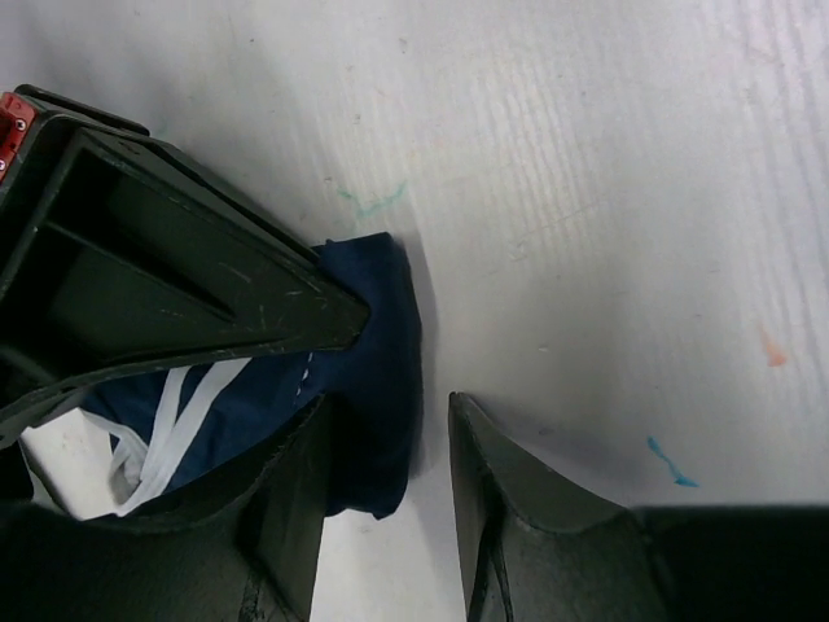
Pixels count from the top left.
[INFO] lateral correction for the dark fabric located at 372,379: Left by 0.006 m.
